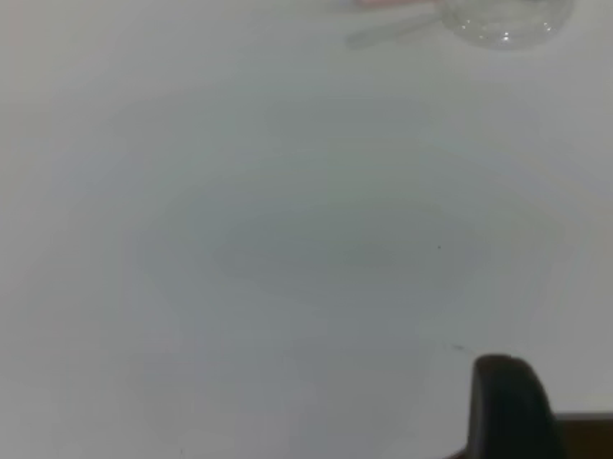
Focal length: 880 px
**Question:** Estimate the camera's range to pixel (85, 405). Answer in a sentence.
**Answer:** The distance between the lens and pixel (85, 405) is 18.7 in.

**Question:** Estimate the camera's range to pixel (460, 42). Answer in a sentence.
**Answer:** The distance between the lens and pixel (460, 42) is 21.6 in.

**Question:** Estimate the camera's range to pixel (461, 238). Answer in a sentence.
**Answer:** The distance between the lens and pixel (461, 238) is 19.6 in.

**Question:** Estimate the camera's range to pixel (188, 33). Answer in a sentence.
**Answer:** The distance between the lens and pixel (188, 33) is 22.2 in.

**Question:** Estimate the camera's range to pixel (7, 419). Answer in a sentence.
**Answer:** The distance between the lens and pixel (7, 419) is 18.7 in.

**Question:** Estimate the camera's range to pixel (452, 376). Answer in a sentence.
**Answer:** The distance between the lens and pixel (452, 376) is 18.4 in.

